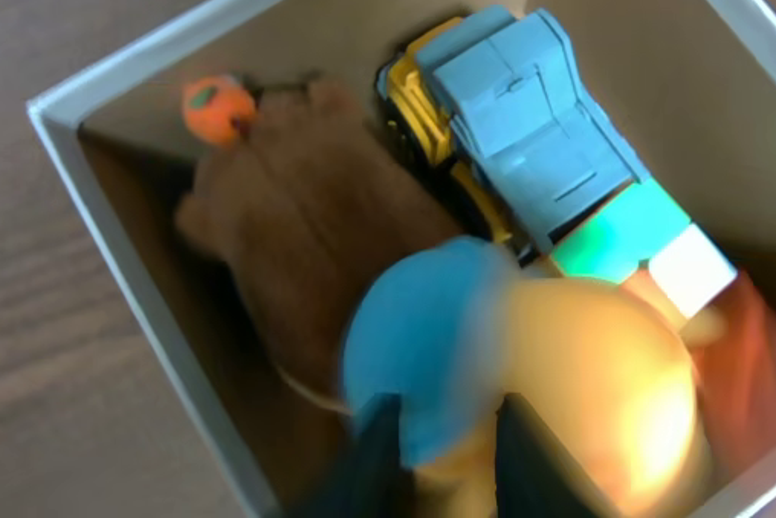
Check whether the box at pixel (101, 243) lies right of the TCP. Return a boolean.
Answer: False
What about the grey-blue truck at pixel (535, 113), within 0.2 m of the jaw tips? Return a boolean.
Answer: True
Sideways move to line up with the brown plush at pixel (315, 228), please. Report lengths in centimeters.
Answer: Roughly 3 cm left for the brown plush at pixel (315, 228).
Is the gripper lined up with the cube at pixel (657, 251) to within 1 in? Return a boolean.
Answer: False
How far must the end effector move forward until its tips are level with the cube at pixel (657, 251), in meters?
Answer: That'd be 0.08 m.
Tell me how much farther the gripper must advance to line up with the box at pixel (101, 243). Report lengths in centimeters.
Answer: 4 cm from the fingertips.
